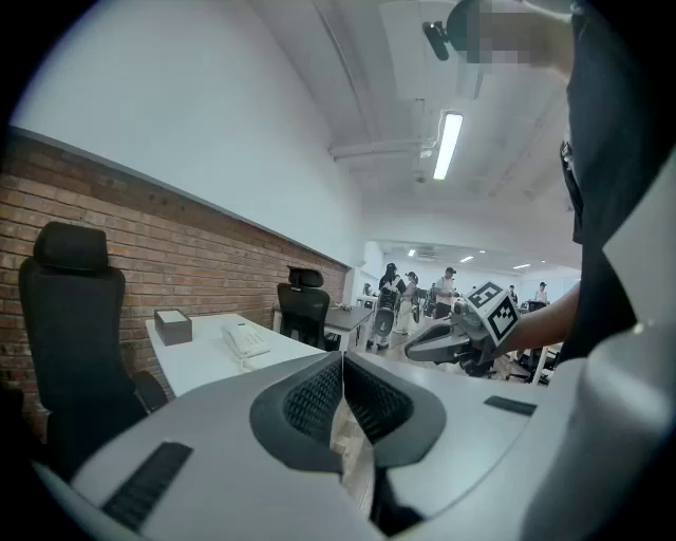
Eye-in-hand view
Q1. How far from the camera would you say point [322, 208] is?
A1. Depth: 1.96 metres.

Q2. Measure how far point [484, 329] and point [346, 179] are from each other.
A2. Approximately 2.95 metres.

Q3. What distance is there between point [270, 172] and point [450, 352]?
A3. Best guess: 1.48 metres.

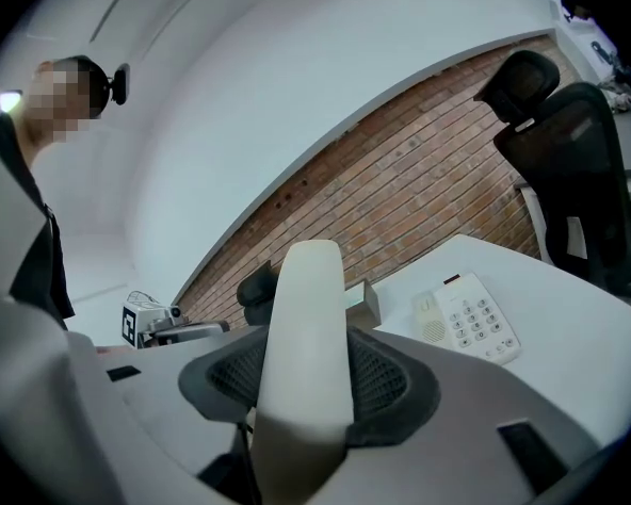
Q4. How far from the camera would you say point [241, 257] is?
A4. Depth: 1.04 metres.

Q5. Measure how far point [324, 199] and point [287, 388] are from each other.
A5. Approximately 0.81 metres.

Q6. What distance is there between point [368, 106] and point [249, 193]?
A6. Best guess: 0.70 metres.

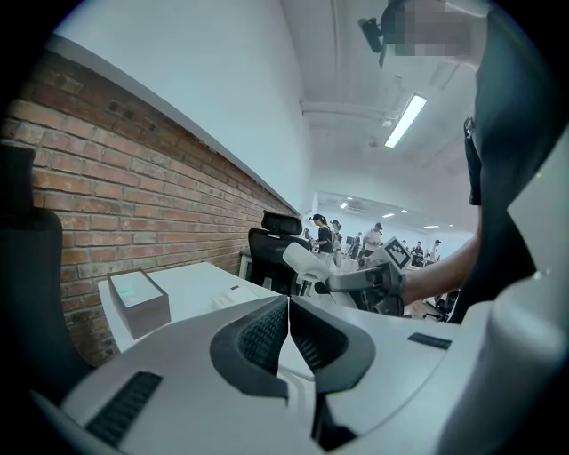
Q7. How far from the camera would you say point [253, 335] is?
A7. Depth: 0.06 metres.

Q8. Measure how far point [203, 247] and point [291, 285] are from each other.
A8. Approximately 0.75 metres.

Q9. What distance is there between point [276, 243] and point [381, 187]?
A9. Best guess: 3.06 metres.

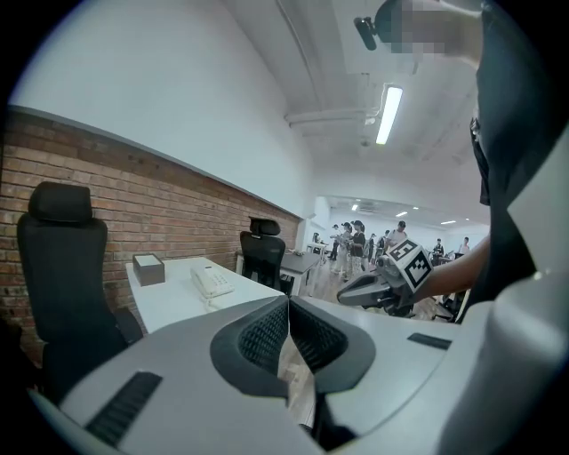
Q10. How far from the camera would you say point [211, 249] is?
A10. Depth: 1.17 metres.

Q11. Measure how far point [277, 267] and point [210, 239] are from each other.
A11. Approximately 0.69 metres.

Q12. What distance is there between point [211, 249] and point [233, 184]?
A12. Best guess: 0.65 metres.

